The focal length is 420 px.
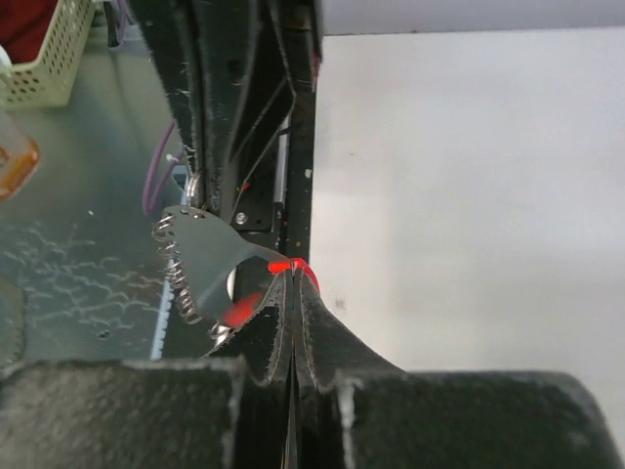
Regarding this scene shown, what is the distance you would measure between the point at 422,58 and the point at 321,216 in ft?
0.998

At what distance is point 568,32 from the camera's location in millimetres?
637

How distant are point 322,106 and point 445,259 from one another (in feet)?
0.901

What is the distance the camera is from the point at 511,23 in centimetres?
69.1

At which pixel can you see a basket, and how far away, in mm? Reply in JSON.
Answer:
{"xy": [46, 59], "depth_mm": 565}

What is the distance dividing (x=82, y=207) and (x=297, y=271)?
0.485 meters

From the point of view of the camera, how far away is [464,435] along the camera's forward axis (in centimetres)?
3.1

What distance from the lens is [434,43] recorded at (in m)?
0.641

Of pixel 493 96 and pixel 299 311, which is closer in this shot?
pixel 299 311

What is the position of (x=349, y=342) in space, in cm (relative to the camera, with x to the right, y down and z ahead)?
(0.7, 2.2, 8.7)

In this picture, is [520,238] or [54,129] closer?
[520,238]

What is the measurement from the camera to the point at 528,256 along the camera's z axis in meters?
0.479

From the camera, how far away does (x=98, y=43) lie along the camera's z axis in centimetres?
67.6

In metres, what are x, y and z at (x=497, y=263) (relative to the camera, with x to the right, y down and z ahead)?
(0.206, 0.032, 0.477)

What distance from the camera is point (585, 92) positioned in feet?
1.910

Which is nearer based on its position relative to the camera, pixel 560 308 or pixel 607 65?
pixel 560 308

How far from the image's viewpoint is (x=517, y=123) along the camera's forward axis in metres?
0.565

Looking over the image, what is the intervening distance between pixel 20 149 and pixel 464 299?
0.571m
